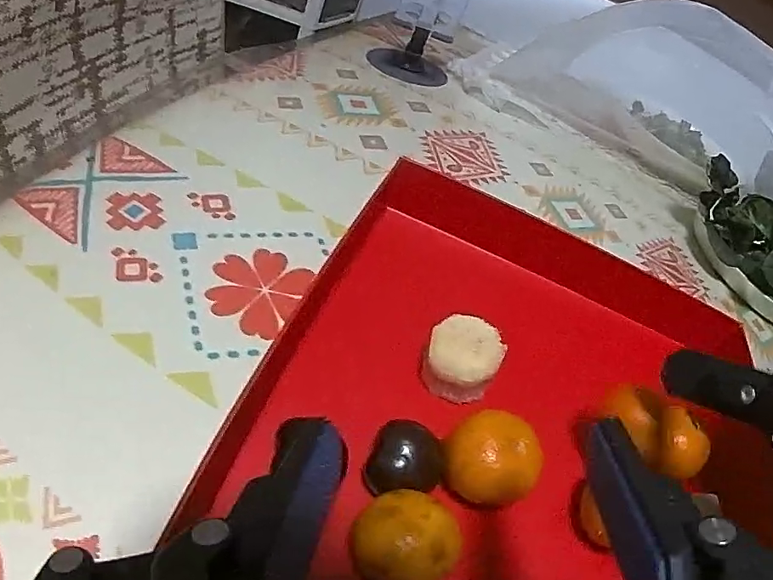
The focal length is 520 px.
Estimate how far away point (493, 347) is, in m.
0.213
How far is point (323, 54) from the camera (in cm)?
42.9
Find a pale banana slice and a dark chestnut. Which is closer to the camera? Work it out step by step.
Pale banana slice: at (467, 354), depth ≈ 20.7 cm
Dark chestnut: at (403, 457), depth ≈ 16.5 cm
Compare the depths: 16.5 < 20.7
Answer: dark chestnut
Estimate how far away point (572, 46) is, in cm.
48.8
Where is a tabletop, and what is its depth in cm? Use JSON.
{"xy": [69, 311], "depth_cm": 17.0}
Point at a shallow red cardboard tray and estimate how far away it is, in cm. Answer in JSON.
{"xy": [554, 277], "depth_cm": 30.1}
